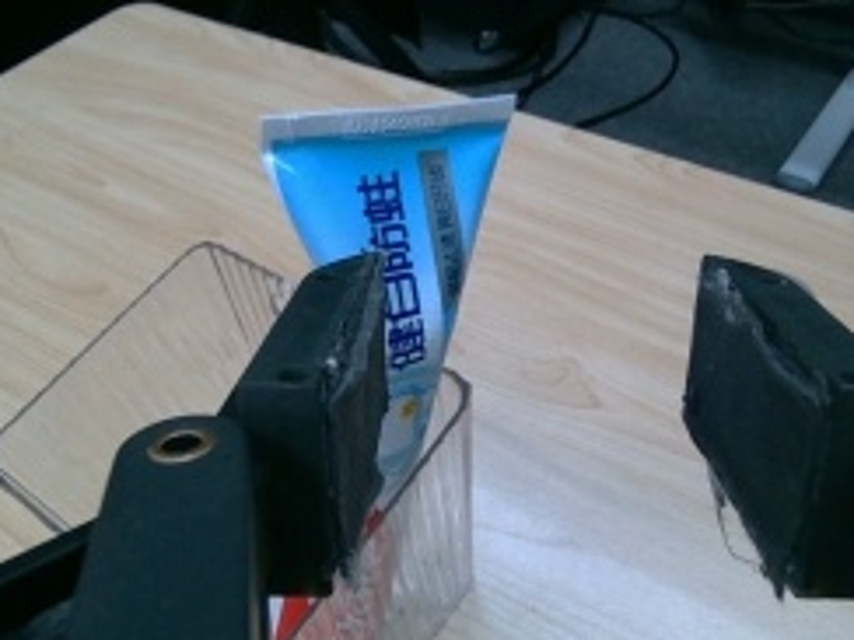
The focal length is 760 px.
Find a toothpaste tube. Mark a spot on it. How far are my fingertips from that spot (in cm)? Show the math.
Where the fingertips would meet: pixel (538, 334), depth ≈ 11.2 cm
Toothpaste tube: pixel (407, 243), depth ≈ 16.6 cm
Ahead = object depth - fingertip depth = 16.6 - 11.2 = 5.4 cm
Right of the fingertips ≈ -2.4 cm
Down from the fingertips ≈ -1.7 cm
Straight-line distance = √(ahead² + right² + down²) = √(5.4² + (-2.4)² + (-1.7)²) = 6.1 cm
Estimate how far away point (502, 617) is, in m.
0.27
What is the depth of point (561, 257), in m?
0.39
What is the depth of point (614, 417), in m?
0.32
